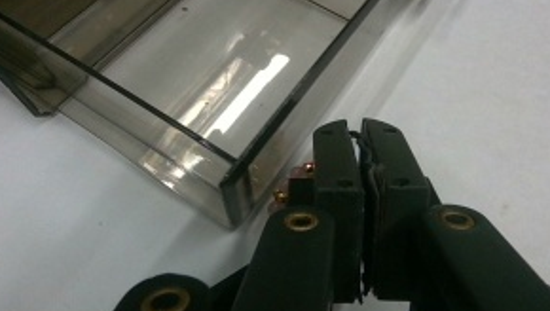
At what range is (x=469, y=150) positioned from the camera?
0.374ft

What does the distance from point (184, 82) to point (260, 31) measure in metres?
0.03

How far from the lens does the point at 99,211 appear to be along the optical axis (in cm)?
11.0

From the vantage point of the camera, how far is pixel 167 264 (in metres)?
0.10

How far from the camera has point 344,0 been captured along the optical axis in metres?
0.14

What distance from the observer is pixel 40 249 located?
10.7 centimetres

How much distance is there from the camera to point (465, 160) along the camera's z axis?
0.11m

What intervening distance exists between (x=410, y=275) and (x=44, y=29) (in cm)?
10.5

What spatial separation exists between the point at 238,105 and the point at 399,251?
0.07 m

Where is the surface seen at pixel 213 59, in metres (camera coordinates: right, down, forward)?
(-0.019, -0.030, 0.131)

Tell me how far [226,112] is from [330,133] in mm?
45

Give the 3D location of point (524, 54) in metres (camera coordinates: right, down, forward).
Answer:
(0.084, -0.034, 0.129)

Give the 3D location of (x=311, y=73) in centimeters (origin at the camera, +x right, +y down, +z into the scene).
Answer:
(0.8, -1.8, 9.1)

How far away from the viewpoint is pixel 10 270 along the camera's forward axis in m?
0.10

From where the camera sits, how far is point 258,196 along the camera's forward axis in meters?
0.11

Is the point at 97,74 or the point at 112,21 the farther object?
the point at 112,21

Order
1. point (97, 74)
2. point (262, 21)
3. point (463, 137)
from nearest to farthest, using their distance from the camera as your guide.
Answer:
1. point (97, 74)
2. point (463, 137)
3. point (262, 21)

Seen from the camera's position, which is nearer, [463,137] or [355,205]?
[355,205]

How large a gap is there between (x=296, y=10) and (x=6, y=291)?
0.371 ft

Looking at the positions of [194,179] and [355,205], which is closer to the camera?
[355,205]

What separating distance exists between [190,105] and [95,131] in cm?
2.7

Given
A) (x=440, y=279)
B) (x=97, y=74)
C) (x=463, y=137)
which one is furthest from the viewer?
(x=463, y=137)

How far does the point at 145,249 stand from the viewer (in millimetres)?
105
